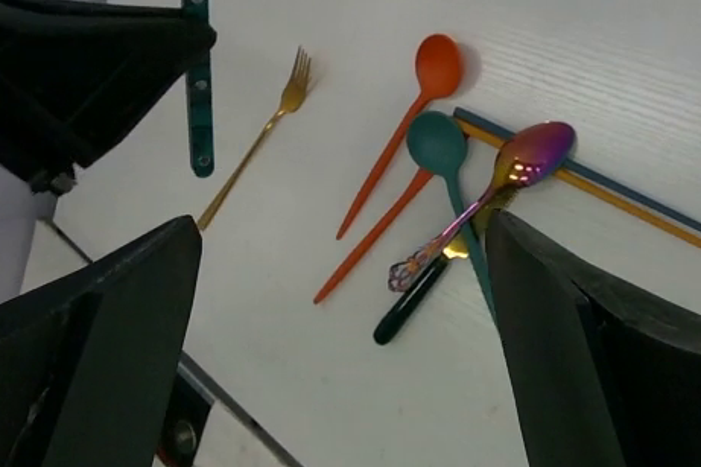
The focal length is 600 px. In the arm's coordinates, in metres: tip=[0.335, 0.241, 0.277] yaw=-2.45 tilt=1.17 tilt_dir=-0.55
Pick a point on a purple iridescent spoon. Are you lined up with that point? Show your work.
Purple iridescent spoon: at (537, 149)
Going straight down, the gripper lands at: (620, 241)
Error right in the image ≈ -0.039 m
Error up in the image ≈ 0.055 m
Image right, in the arm's axes = (cos(yaw), sin(yaw)) = (cos(-2.45), sin(-2.45)) = (-0.770, -0.638)
Image up, in the arm's axes = (-sin(yaw), cos(yaw)) = (0.638, -0.770)
Move = error right * image right + error up * image up = -0.039 * (-0.770, -0.638) + 0.055 * (0.638, -0.770) = (0.065, -0.017) m
Target = tip + move = (0.335, 0.241) + (0.065, -0.017) = (0.400, 0.224) m
Distance to move = sqrt(0.065^2 + (-0.017)^2) = 0.067 m
Lined up (within 0.02 m)? 0.067 >= 0.02, so no
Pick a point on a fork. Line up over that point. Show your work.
Fork: at (294, 93)
Going straight down, the gripper lands at: (620, 241)
Error right in the image ≈ -0.247 m
Error up in the image ≈ 0.128 m
Image right, in the arm's axes = (cos(yaw), sin(yaw)) = (cos(-2.45), sin(-2.45)) = (-0.770, -0.638)
Image up, in the arm's axes = (-sin(yaw), cos(yaw)) = (0.638, -0.770)
Move = error right * image right + error up * image up = -0.247 * (-0.770, -0.638) + 0.128 * (0.638, -0.770) = (0.272, 0.059) m
Target = tip + move = (0.335, 0.241) + (0.272, 0.059) = (0.607, 0.300) m
Distance to move = sqrt(0.272^2 + 0.059^2) = 0.278 m
Already lined up (within 0.02 m)? 0.278 >= 0.02, so no
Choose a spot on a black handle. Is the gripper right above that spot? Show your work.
Black handle: at (412, 295)
Going straight down, the gripper lands at: (620, 241)
Error right in the image ≈ -0.137 m
Error up in the image ≈ -0.033 m
Image right, in the arm's axes = (cos(yaw), sin(yaw)) = (cos(-2.45), sin(-2.45)) = (-0.770, -0.638)
Image up, in the arm's axes = (-sin(yaw), cos(yaw)) = (0.638, -0.770)
Move = error right * image right + error up * image up = -0.137 * (-0.770, -0.638) + (-0.033) * (0.638, -0.770) = (0.084, 0.113) m
Target = tip + move = (0.335, 0.241) + (0.084, 0.113) = (0.419, 0.354) m
Distance to move = sqrt(0.084^2 + 0.113^2) = 0.141 m
Lined up (within 0.02 m)? 0.141 >= 0.02, so no
